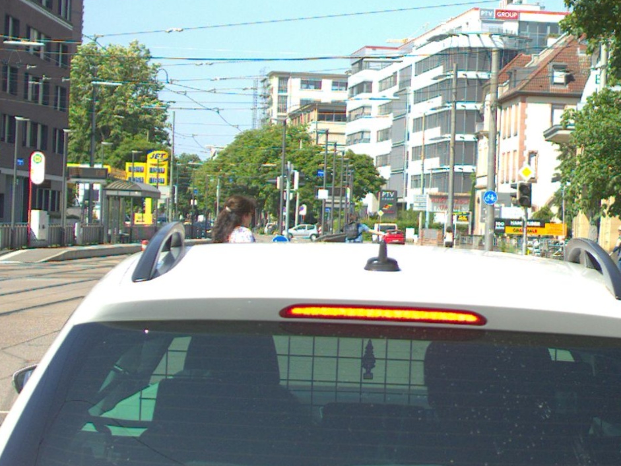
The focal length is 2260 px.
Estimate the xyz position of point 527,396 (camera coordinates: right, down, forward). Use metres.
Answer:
(0.37, 0.28, 3.85)

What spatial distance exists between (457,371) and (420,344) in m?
0.12

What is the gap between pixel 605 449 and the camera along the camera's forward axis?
12.3 feet

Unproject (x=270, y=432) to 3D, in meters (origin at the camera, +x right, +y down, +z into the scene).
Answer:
(-0.06, 0.32, 3.65)

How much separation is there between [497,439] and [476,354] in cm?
22

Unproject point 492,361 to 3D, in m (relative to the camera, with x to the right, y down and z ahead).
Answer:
(0.31, 0.22, 3.87)

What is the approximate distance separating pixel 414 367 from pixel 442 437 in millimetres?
167

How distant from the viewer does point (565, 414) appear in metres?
3.87

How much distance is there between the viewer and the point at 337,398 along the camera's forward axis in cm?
384

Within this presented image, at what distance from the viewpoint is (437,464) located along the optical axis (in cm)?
361

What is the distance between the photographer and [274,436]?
3.83 m

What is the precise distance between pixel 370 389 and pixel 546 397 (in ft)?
1.00

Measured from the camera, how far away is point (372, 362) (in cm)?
383

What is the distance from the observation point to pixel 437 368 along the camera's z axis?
3.84 metres

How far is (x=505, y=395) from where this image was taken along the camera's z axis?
149 inches

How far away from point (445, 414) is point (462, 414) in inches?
1.3

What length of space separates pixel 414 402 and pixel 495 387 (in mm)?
171

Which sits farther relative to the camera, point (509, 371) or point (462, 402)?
point (509, 371)

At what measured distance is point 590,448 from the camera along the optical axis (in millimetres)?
3679
